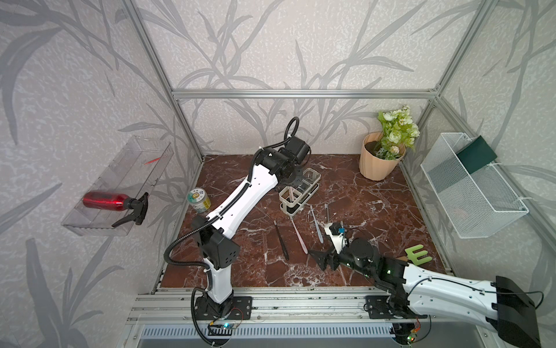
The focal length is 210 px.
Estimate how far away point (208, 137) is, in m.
1.173
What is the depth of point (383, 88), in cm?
96.8
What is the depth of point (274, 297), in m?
0.781
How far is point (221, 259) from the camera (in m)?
0.473
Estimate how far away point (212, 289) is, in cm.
59.4
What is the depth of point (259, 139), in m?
1.186
